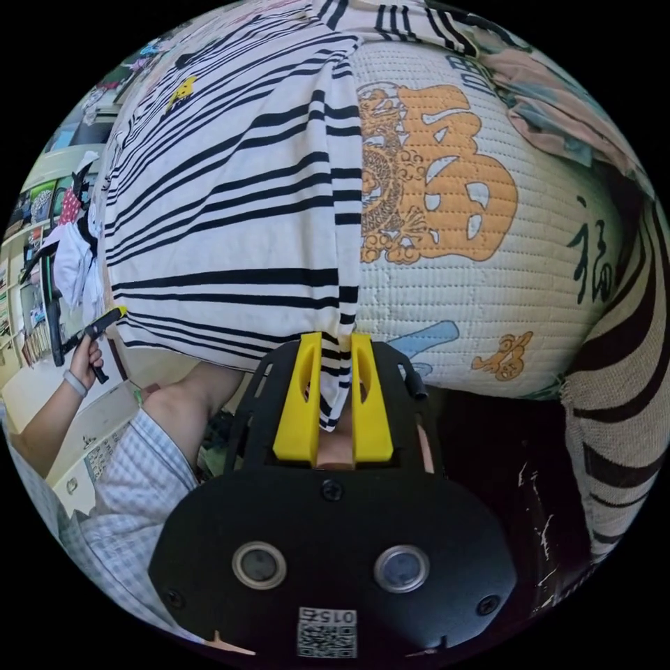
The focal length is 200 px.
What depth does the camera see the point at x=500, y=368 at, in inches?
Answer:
4.9
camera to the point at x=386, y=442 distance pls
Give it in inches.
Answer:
2.4
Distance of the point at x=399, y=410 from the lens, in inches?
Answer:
2.8
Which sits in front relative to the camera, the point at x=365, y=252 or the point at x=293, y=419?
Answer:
point at x=293, y=419
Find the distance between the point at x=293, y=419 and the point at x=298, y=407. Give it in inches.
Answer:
0.2
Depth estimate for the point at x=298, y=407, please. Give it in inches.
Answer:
2.9
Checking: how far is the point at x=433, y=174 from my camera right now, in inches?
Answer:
4.0
